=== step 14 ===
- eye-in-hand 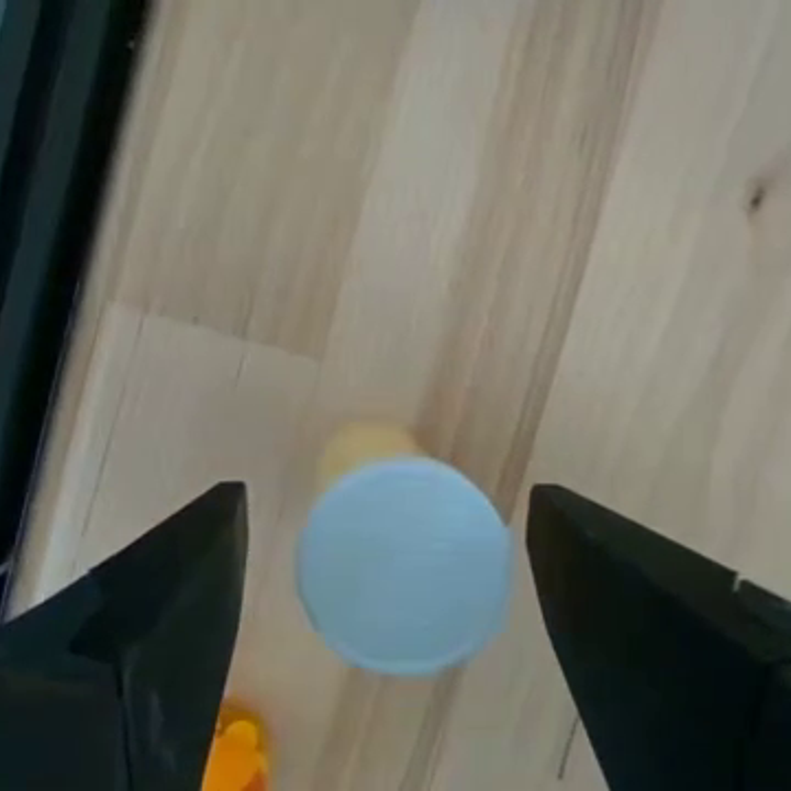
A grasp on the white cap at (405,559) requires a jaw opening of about 27 millimeters.
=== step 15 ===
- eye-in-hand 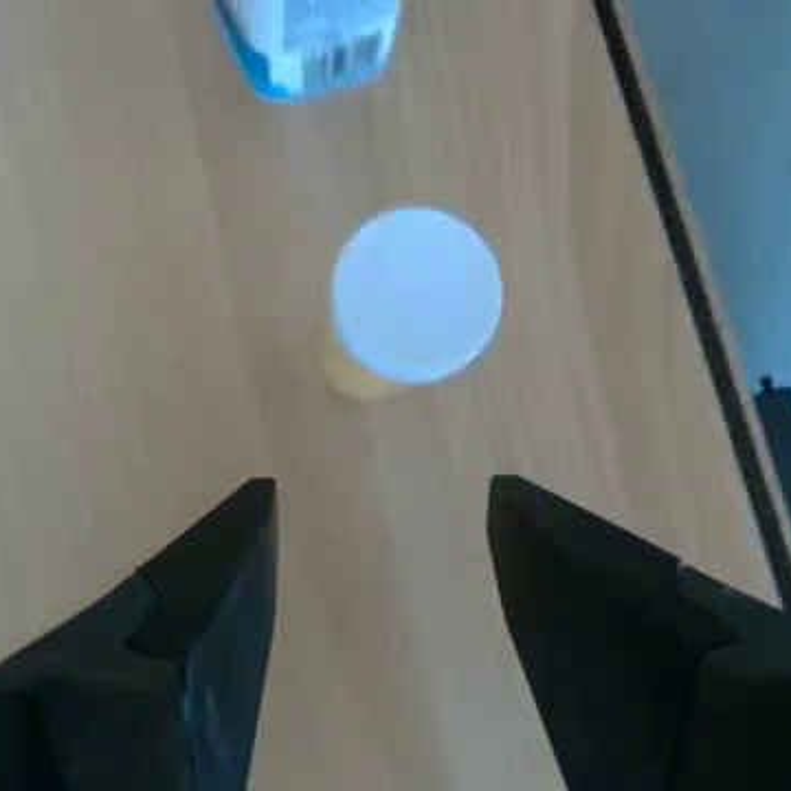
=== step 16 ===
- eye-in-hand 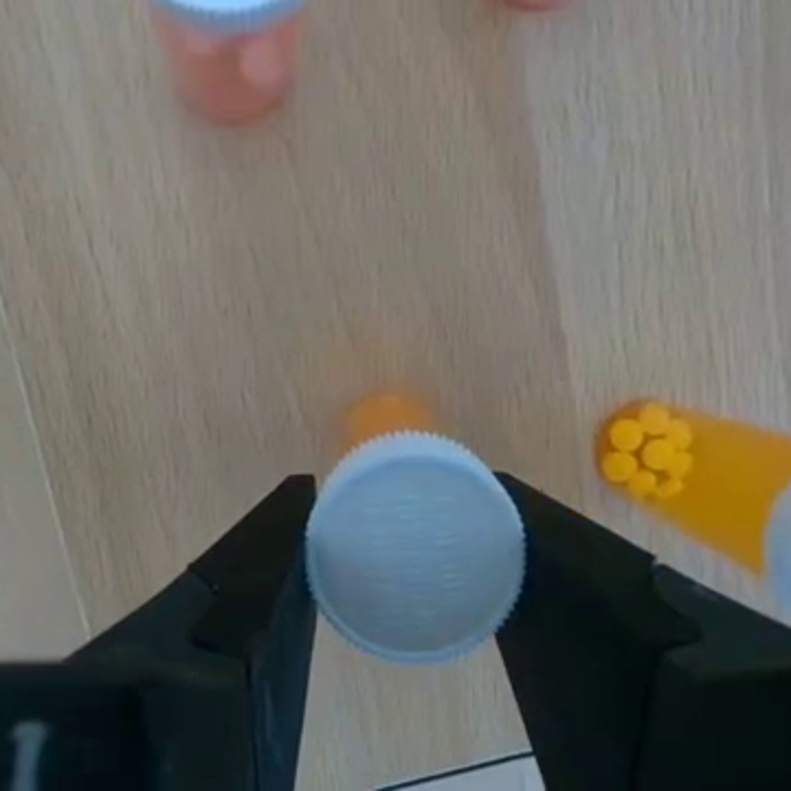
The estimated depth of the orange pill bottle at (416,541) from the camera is 83 millimeters.
